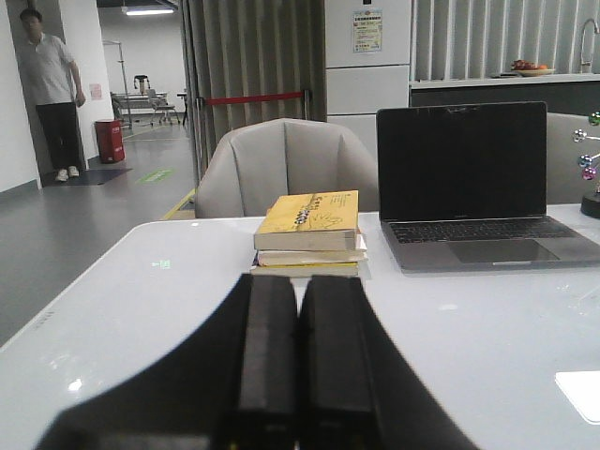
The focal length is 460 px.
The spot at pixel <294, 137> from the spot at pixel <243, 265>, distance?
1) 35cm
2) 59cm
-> 2)
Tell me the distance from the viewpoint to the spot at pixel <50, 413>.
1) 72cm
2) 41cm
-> 2)
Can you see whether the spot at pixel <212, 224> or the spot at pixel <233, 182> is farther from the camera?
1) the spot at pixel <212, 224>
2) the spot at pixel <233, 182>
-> 2)
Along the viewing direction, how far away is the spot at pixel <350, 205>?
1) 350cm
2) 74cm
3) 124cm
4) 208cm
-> 2)
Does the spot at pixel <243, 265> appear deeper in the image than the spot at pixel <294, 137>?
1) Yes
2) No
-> 2)
